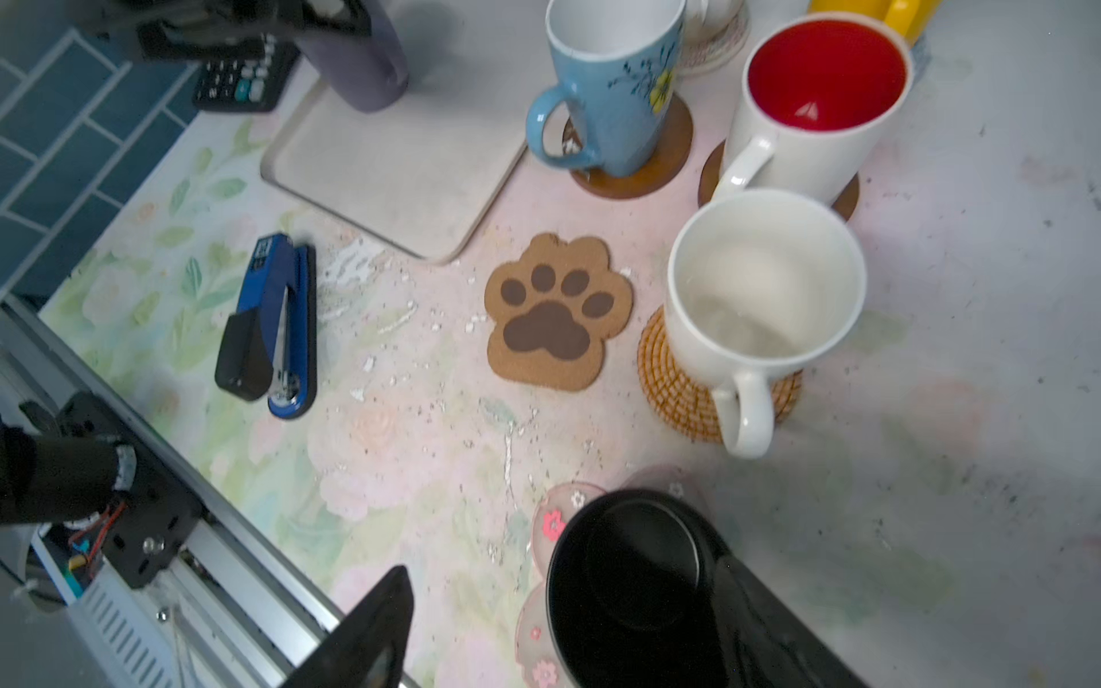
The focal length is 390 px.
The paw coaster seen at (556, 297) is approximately 11.7 cm in width.
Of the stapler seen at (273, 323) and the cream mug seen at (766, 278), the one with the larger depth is the stapler.
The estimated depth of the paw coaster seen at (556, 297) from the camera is 30.7 cm.
